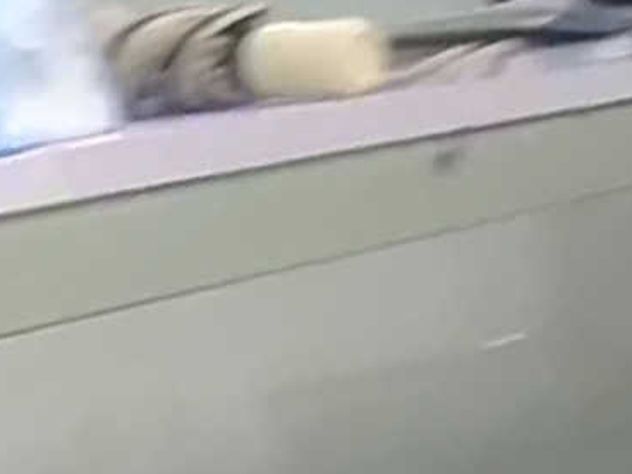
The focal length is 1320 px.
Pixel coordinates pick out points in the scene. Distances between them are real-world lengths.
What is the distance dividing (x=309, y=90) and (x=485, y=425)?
0.709 meters

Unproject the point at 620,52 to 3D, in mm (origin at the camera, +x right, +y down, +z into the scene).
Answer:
(146, -89, 640)

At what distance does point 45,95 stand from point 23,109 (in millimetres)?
16

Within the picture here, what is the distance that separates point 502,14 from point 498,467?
0.693m

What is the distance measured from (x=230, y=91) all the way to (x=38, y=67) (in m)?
0.149

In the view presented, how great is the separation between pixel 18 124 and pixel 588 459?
776mm

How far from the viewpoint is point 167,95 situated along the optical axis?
642mm

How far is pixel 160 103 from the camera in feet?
2.122

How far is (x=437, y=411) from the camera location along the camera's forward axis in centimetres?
126.5

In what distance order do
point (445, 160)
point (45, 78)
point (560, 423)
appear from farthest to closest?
point (560, 423) > point (445, 160) > point (45, 78)

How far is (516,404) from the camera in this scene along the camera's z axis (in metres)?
1.191

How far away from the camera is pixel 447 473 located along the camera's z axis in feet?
4.192

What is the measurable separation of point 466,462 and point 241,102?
2.362 ft

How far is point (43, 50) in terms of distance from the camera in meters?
0.487

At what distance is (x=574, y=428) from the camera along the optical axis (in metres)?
1.141

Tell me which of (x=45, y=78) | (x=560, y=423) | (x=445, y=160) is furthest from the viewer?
(x=560, y=423)

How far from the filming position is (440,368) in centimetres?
124.5

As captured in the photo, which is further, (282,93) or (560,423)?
(560,423)

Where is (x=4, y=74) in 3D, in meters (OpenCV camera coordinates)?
(-0.112, -0.058, 0.468)

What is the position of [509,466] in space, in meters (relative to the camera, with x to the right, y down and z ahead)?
(0.176, 0.209, 1.218)

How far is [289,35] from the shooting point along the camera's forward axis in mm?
564
